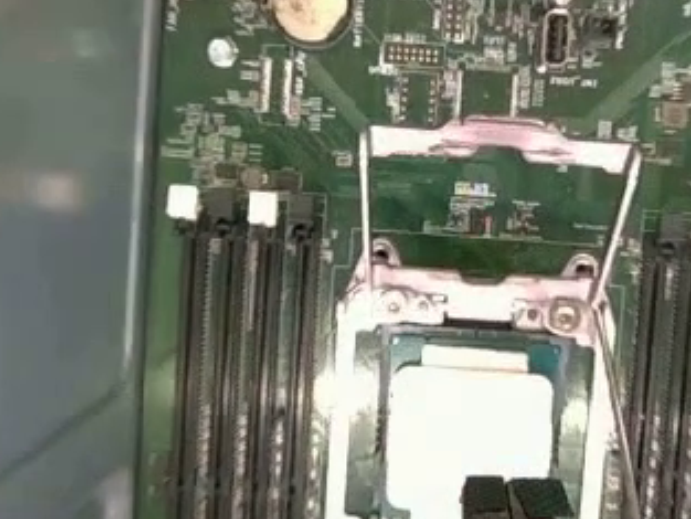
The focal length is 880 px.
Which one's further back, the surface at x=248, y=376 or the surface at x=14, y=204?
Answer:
surface at x=248, y=376
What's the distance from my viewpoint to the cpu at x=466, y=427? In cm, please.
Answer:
23.9
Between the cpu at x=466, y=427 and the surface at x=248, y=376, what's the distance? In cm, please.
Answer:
6.2
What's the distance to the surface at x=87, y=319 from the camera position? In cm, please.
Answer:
22.1
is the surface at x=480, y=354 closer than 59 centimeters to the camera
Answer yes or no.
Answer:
yes
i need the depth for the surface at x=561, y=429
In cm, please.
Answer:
24.2
